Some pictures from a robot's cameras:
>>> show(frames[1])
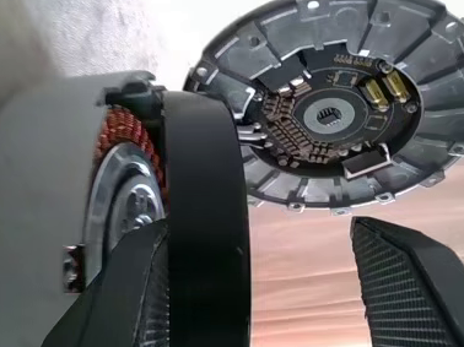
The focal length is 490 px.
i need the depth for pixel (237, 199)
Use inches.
It's 4 in away.

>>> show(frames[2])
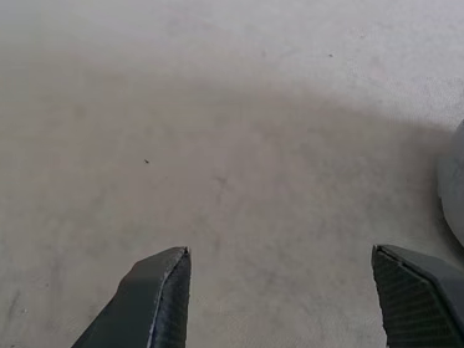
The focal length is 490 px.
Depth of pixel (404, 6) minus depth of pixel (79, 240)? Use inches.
5 in farther.

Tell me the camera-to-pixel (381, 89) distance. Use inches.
Depth: 9 in.

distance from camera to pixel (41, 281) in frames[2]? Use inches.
It's about 6 in away.

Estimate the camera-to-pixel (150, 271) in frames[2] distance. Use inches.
Approximately 3 in.

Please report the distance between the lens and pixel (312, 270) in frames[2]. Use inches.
Roughly 6 in from the viewpoint.

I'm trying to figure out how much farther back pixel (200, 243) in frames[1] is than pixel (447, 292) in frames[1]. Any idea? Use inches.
1 in behind.

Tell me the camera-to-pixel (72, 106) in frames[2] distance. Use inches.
I'd estimate 8 in.

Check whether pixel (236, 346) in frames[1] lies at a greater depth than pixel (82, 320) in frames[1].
Yep.

